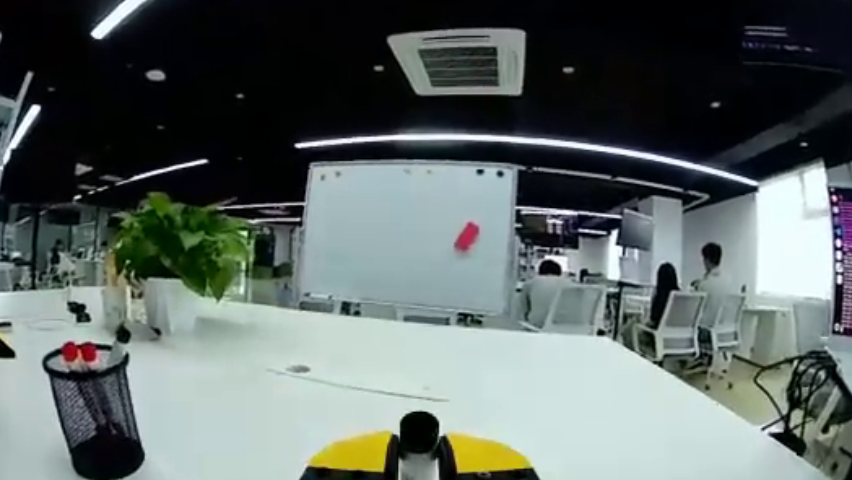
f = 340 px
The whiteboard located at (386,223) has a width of 60 centimeters.
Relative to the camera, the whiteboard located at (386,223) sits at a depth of 142 centimeters.
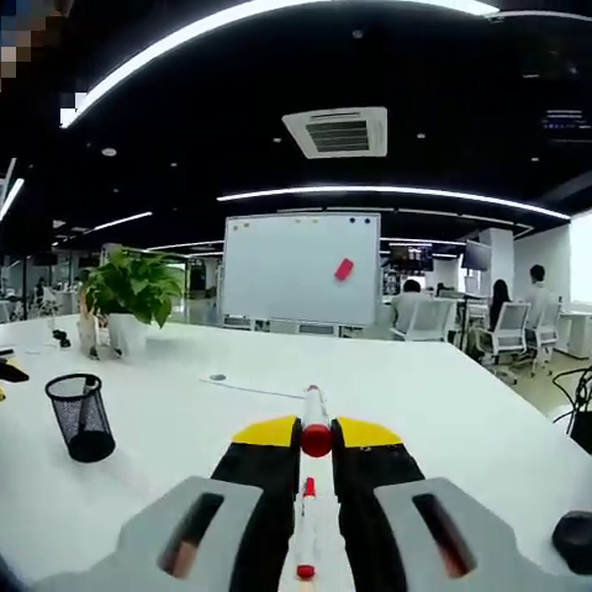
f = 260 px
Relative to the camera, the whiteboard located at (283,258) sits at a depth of 148 centimeters.
